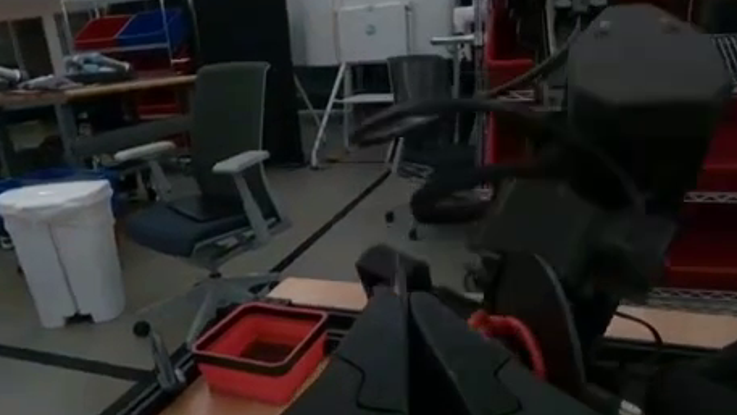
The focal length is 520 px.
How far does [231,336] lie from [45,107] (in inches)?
133.04

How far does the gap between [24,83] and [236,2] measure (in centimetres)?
170.7

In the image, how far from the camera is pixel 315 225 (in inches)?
129.99

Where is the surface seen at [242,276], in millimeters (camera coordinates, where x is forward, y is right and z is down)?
(2350, -570, 316)

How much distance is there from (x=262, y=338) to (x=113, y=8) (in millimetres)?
5444

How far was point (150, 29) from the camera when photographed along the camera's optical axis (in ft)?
15.162

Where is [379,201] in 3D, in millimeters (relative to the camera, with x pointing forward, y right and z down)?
(3682, 78, -42)

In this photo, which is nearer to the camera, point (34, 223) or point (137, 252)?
point (34, 223)

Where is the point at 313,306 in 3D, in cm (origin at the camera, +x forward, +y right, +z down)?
(67.8, -7.2, 12.9)

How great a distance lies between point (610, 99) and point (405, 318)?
16.4cm

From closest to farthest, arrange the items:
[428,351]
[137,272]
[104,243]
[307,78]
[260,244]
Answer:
[428,351]
[260,244]
[104,243]
[137,272]
[307,78]

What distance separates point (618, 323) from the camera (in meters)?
0.585

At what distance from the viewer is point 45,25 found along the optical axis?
516.8 centimetres

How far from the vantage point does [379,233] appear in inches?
120.46

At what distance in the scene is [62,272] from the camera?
2.234 m

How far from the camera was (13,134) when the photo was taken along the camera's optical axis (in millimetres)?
3280

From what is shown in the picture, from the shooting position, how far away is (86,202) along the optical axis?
215.9 cm

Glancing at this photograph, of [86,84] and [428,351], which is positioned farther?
[86,84]

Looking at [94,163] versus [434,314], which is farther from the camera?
[94,163]

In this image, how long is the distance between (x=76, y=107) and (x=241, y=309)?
342.9 cm

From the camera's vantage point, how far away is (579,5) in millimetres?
399

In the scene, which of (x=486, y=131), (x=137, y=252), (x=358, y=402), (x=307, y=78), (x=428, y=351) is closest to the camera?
(x=358, y=402)

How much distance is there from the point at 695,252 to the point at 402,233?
1.595 metres
